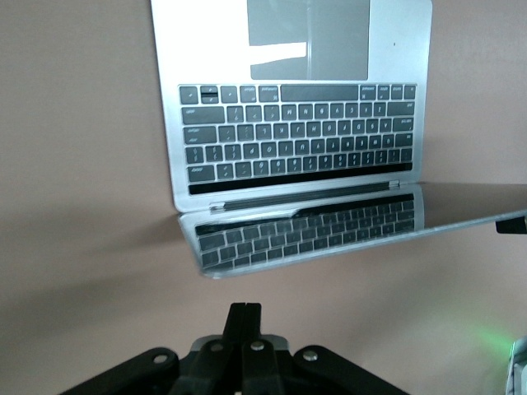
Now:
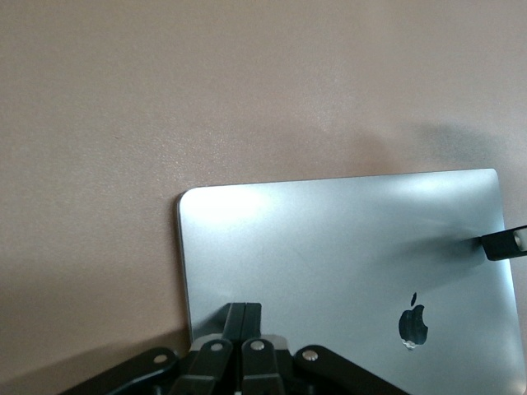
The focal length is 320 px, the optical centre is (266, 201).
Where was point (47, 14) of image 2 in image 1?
out of view
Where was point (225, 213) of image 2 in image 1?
out of view
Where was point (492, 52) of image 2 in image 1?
out of view
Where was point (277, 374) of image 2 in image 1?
on the gripper
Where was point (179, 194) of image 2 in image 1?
out of view
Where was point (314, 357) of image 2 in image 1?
on the gripper
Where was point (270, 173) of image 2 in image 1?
out of view
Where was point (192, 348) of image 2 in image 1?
on the gripper
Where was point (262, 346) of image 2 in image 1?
on the gripper
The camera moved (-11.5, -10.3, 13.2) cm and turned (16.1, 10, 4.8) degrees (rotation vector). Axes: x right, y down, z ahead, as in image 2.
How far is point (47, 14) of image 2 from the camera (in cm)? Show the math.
In image 1: out of view, so can't triangulate
Estimated depth ≈ 13.8 cm
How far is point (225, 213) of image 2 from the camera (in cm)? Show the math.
In image 1: out of view, so can't triangulate
Estimated depth ≈ 16.8 cm
